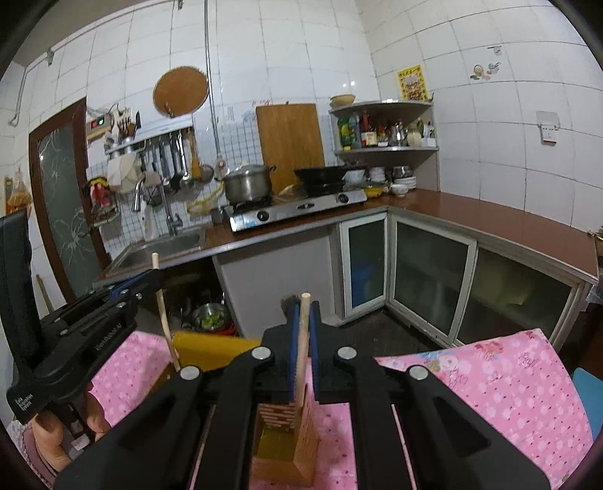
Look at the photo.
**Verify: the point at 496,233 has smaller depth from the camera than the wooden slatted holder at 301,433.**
no

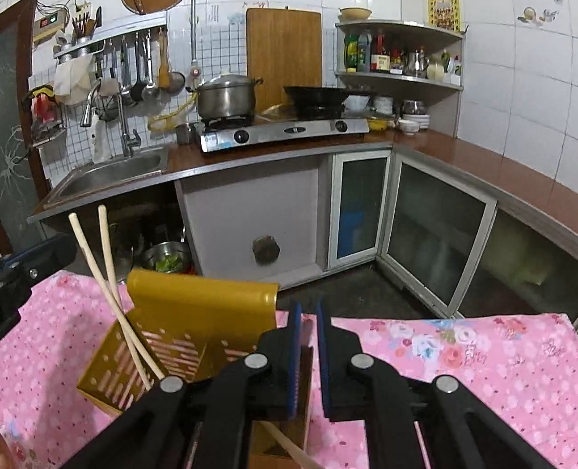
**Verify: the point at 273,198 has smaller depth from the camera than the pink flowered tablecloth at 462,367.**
no

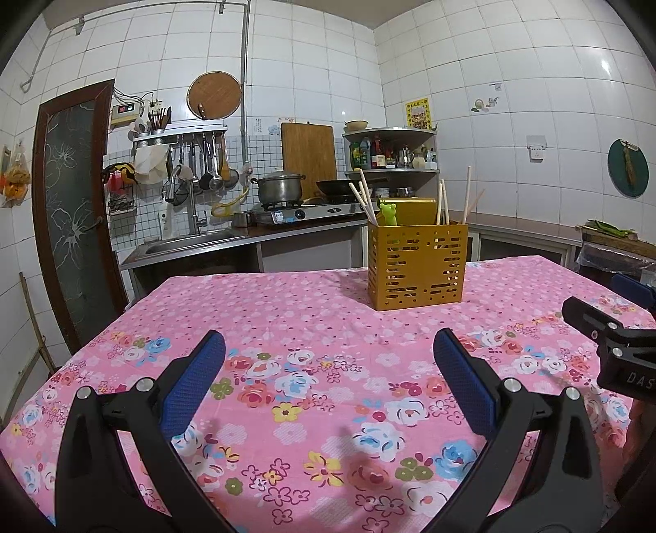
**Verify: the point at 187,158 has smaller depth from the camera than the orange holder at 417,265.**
no

